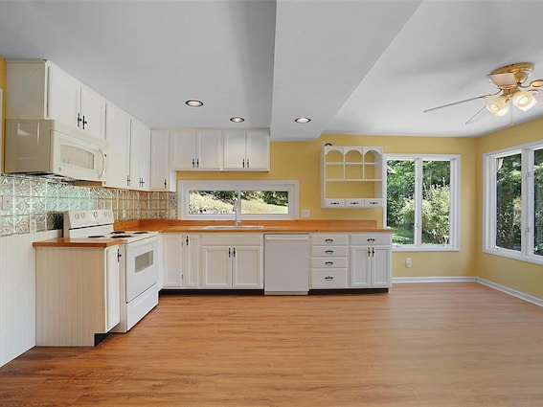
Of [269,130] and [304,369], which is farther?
[269,130]

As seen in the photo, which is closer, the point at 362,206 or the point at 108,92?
the point at 108,92

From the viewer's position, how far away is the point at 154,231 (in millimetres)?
3592

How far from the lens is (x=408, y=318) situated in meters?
3.04

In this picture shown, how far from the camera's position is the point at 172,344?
250 centimetres

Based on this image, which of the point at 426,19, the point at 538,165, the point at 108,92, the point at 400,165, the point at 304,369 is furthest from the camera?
the point at 400,165

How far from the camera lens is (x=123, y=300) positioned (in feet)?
8.87

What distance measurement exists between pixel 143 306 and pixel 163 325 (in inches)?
12.6

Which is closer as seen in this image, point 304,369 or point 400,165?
point 304,369

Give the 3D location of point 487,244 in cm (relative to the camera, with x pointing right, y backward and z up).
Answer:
(313, -435, -60)

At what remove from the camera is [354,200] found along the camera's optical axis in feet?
13.7

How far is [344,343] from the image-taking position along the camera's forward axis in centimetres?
249

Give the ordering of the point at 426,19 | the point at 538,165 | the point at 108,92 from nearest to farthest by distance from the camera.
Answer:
the point at 426,19 < the point at 108,92 < the point at 538,165

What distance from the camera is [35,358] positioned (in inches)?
89.2

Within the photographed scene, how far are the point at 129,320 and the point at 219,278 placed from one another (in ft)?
4.02

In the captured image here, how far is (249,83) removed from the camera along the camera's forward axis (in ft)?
8.34

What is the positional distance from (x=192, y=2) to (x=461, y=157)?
4.44 metres

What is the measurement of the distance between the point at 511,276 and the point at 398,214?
1567 mm

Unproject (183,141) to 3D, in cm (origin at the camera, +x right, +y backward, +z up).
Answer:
(-120, -414, 85)

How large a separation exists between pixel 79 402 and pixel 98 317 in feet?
2.43

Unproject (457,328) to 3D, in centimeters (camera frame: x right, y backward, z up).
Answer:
(171, -278, -116)

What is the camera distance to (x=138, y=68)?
89.8 inches

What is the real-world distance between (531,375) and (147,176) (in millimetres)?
4235
